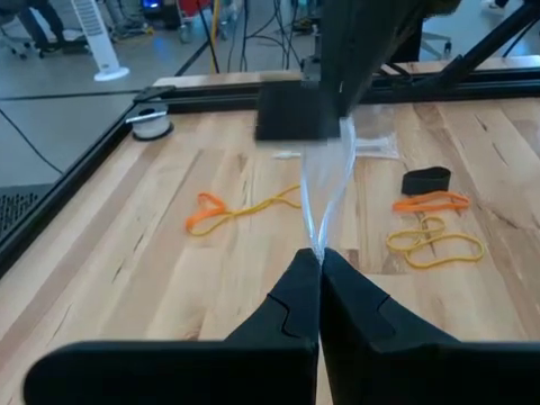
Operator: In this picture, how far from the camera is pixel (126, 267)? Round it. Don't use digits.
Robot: Thirty-seven centimetres.
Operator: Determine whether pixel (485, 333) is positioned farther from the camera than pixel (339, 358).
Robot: Yep.
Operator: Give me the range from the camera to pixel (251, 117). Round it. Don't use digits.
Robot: Sixty centimetres.
